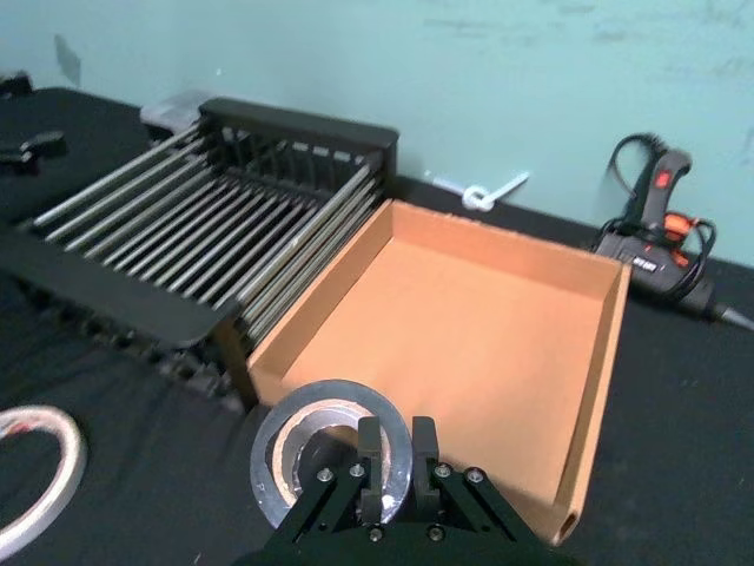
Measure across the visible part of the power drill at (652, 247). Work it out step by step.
Actual size ≈ 7.3 cm
Edge pixels: (620, 260), (713, 224)
Apparent size = √((713 - 620)² + (260 - 224)²) = 100 px
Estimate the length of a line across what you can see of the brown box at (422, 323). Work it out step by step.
Actual size ≈ 20.1 cm
Edge pixels: (321, 274), (602, 411)
Apparent size = √((602 - 321)² + (411 - 274)²) = 313 px
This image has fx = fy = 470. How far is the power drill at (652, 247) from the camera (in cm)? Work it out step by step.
Distance from the camera = focal length · actual size / apparent size = 470 · 7.3 / 100 = 34.3 cm
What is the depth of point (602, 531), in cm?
24.5
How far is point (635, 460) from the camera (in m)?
0.272
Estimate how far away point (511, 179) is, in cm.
45.2
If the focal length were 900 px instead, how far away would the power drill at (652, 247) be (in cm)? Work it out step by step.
Distance from the camera = focal length · actual size / apparent size = 900 · 7.3 / 100 = 65.7 cm
